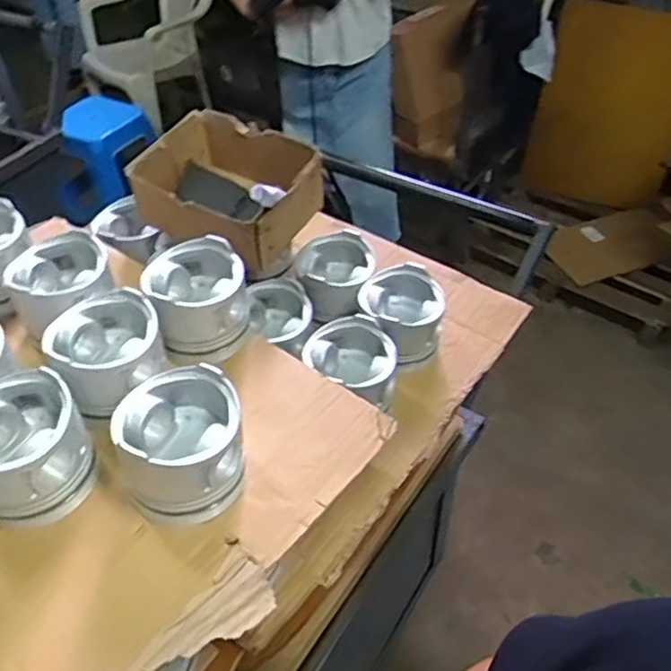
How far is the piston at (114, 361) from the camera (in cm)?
64.0
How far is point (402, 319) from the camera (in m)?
0.780
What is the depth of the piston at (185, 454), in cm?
57.0
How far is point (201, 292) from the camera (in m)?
0.659
